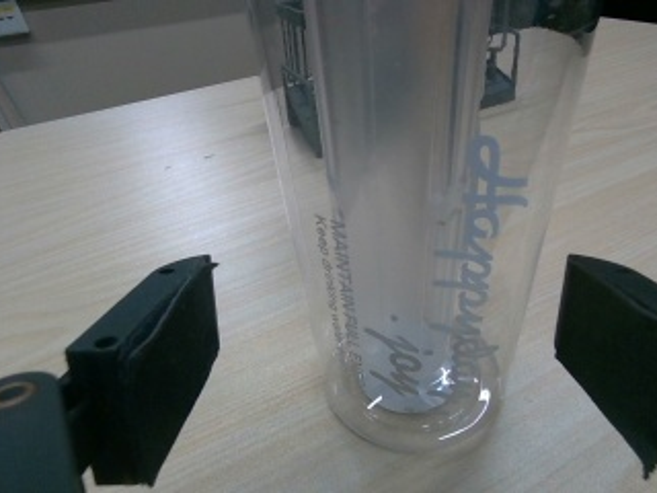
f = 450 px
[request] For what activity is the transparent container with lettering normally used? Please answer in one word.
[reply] Drinking
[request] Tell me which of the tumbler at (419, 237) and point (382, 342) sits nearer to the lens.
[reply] the tumbler at (419, 237)
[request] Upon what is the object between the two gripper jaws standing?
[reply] On a light wooden surface
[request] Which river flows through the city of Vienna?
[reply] The Danube
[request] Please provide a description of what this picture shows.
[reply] A clear container with grey lettering stands on a light wood-grain surface between two dark gripper jaws.
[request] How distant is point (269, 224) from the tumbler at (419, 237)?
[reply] approximately 18.8 centimetres
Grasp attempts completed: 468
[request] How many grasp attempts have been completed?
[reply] A total of 468 grasp attempts have been completed.
